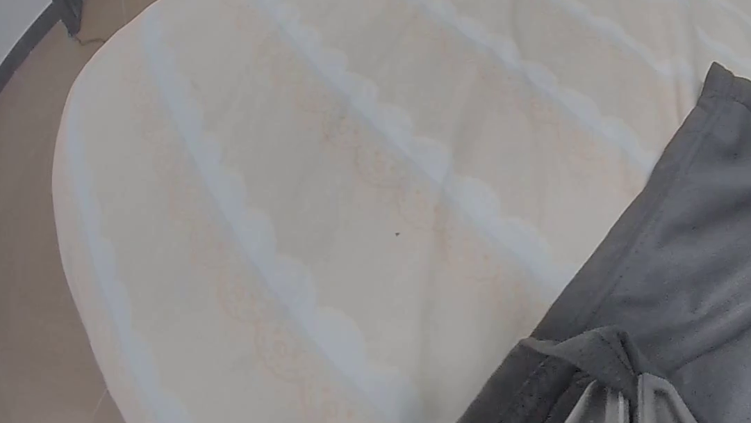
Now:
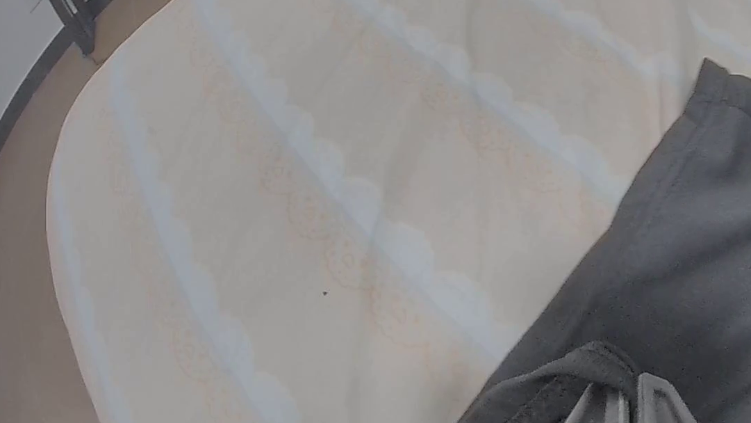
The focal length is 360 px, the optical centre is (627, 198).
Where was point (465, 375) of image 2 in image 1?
[530, 304]
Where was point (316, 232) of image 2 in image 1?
[386, 181]
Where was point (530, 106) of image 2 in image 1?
[572, 91]
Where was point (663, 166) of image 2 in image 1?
[685, 143]
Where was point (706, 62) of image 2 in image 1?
[714, 66]
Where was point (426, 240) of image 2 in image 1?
[493, 191]
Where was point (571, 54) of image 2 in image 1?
[602, 52]
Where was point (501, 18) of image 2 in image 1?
[541, 17]
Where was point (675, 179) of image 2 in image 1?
[695, 153]
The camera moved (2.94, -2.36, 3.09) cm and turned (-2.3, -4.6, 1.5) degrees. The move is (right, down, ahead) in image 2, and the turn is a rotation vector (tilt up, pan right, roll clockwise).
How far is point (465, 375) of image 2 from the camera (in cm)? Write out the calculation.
Match in image 1: (530, 304)
Lens distortion: too large to triangulate
Depth by eye ≈ 10.9 cm
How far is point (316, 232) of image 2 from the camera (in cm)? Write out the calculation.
Match in image 1: (386, 181)
Lens distortion: too large to triangulate
Depth by eye ≈ 11.3 cm
